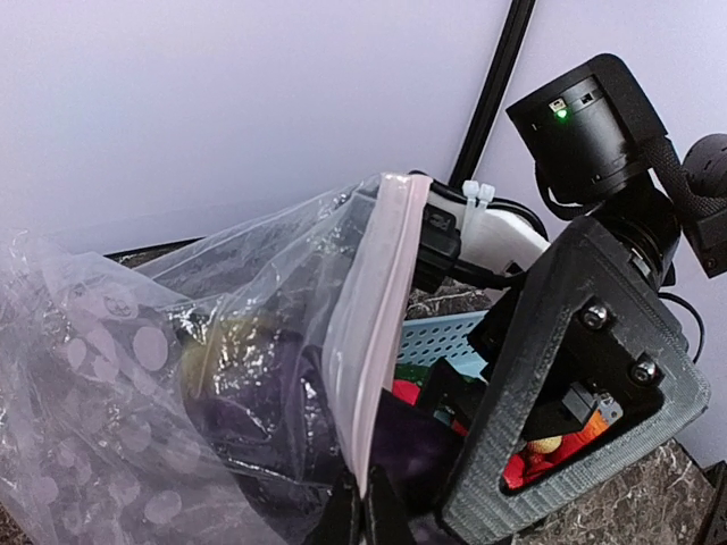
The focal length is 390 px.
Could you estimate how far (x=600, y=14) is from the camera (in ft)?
1.455

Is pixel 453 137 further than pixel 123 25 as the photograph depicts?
Yes

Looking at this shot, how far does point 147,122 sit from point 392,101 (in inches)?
14.37

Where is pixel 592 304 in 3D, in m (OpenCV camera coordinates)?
(0.059, 0.008, 0.084)

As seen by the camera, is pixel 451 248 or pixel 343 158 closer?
pixel 451 248

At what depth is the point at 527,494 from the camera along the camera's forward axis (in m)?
0.073

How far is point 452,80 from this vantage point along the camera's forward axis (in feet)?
1.977

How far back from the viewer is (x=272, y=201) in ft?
1.887

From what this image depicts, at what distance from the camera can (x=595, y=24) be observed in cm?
45.8

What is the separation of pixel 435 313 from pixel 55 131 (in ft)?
1.739

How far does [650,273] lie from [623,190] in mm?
49

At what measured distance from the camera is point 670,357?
0.076 m

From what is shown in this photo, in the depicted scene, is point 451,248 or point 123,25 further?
point 123,25

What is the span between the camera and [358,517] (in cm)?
7.5

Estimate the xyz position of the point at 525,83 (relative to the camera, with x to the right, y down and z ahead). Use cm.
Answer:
(31.3, -34.8, 60.6)

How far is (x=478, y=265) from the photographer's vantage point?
162 millimetres

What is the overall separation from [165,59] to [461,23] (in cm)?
45.9

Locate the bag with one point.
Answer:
(114, 374)
